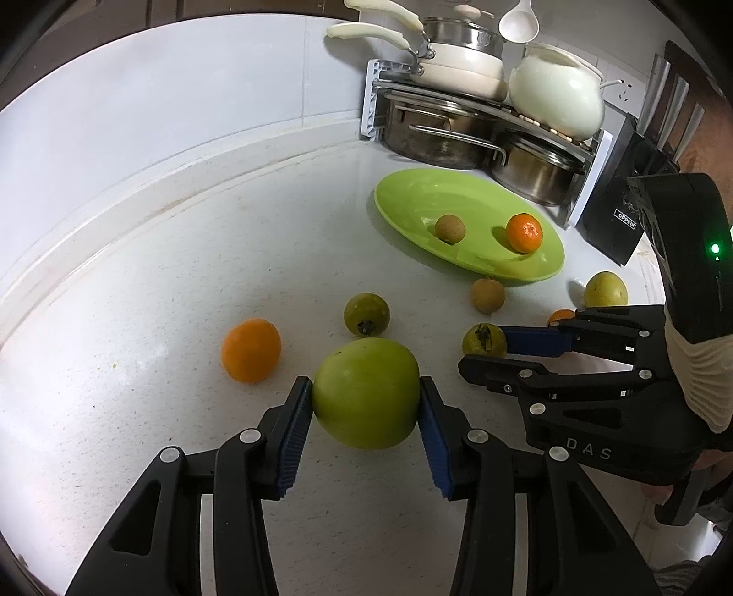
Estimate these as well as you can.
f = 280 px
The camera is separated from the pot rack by 28.1 cm.
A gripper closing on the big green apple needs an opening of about 4.2 cm.
